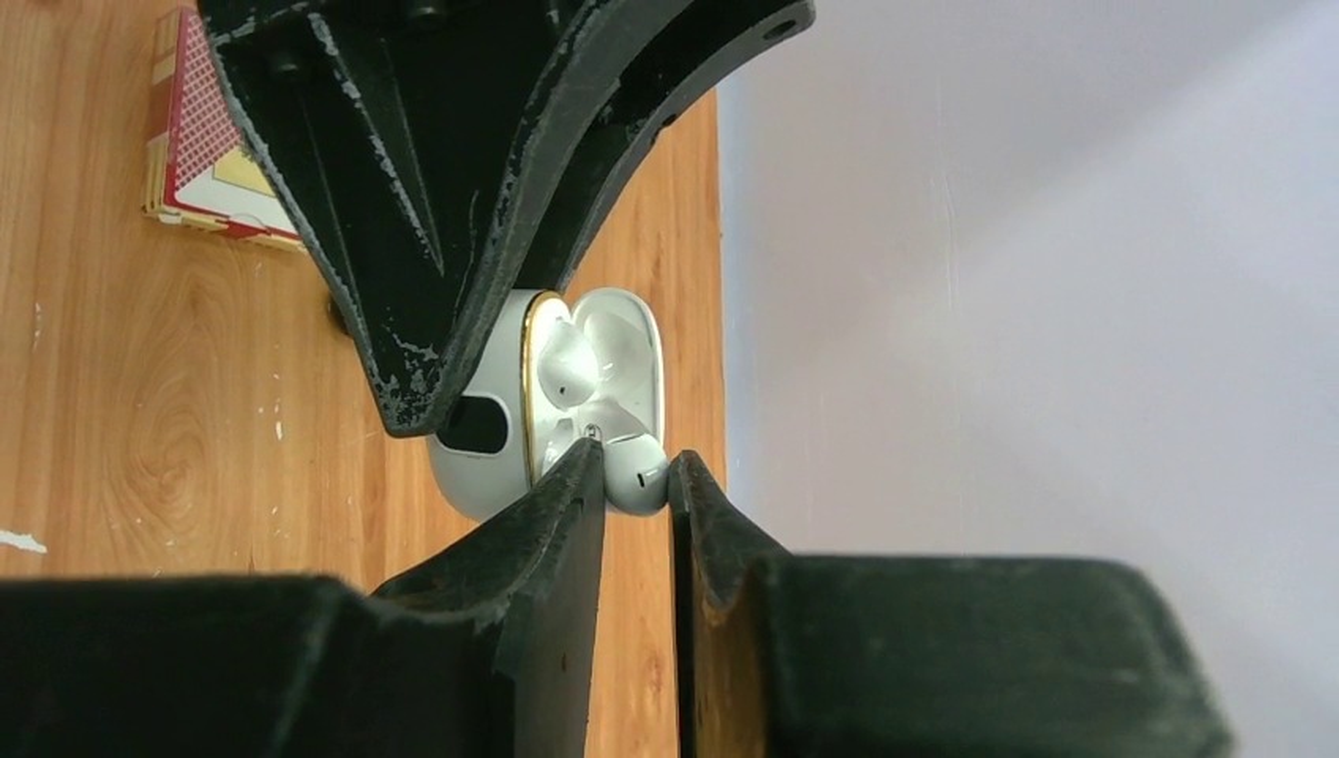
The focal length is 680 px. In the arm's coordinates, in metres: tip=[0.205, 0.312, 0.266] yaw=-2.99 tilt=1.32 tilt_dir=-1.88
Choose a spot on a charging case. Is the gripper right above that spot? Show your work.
Charging case: pixel (509, 433)
Spot straight below the gripper: (122, 475)
Error right in the picture: about -0.024 m (as if seen from straight overhead; perspective puts the point's pixel right of the landing spot)
Error up in the picture: about 0.004 m
Picture right, in the arm's axes = (cos(yaw), sin(yaw)) = (cos(-2.99), sin(-2.99)) = (-0.989, -0.151)
Picture up, in the arm's axes = (-sin(yaw), cos(yaw)) = (0.151, -0.989)
Move = error right * picture right + error up * picture up = -0.024 * (-0.989, -0.151) + 0.004 * (0.151, -0.989) = (0.024, 0.000) m
New position = tip + move = (0.205, 0.312) + (0.024, 0.000) = (0.229, 0.312) m
Length of the move = sqrt(0.024^2 + 0.000^2) = 0.024 m
Lined up (within 0.02 m)? 0.024 >= 0.02, so no
